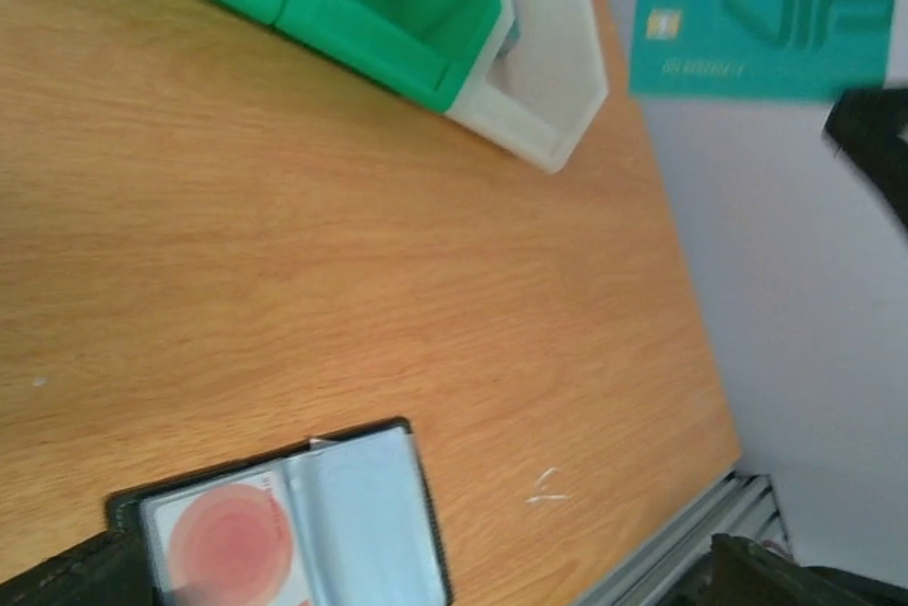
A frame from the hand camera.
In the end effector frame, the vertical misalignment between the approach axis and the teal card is 8 cm up.
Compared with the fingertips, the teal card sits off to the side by 10 cm to the right.
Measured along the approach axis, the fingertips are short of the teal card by 16 cm.
